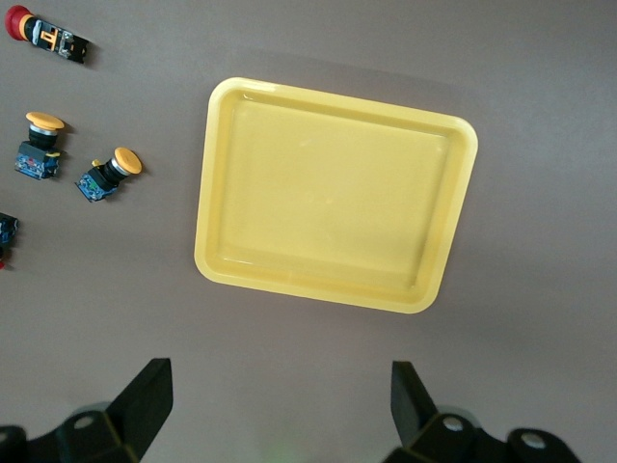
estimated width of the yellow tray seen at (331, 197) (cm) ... 33.2
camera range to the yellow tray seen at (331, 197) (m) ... 0.504
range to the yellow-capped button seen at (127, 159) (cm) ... 47.4
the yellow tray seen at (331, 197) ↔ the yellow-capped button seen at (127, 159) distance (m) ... 0.267
